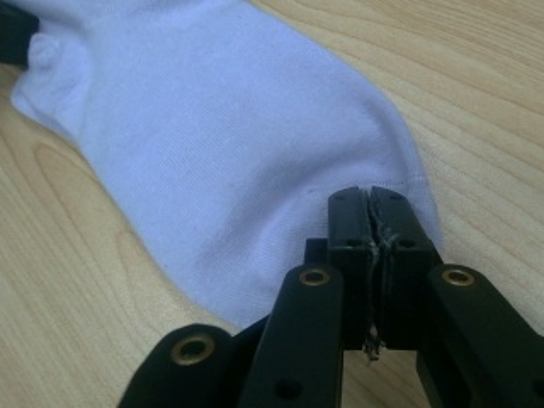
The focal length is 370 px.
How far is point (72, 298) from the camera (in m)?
0.120
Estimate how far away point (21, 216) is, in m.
0.135
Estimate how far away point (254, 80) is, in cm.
11.7
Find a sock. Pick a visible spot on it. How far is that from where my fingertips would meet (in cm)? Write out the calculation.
Where the fingertips would meet: at (356, 225), depth ≈ 11.2 cm
Sock: at (223, 123), depth ≈ 10.9 cm
Ahead = object depth − fingertip depth = 10.9 − 11.2 = -0.3 cm
Right of the fingertips ≈ -3.9 cm
Down from the fingertips ≈ -3.0 cm
Straight-line distance = √(ahead² + right² + down²) = √((-0.3)² + (-3.9)² + (-3.0)²) = 4.9 cm
